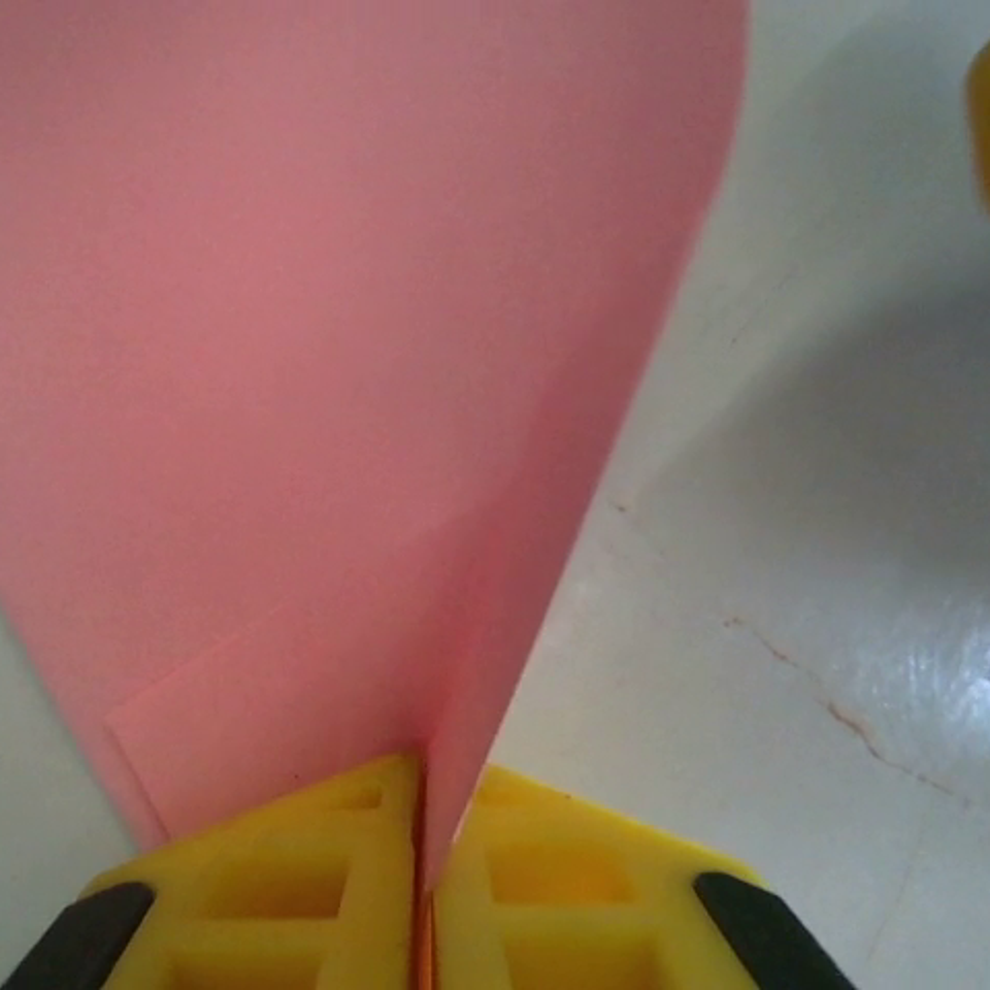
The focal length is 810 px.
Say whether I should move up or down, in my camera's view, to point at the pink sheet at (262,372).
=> up
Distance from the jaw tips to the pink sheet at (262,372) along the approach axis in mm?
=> 18
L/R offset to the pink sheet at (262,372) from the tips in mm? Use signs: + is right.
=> -18
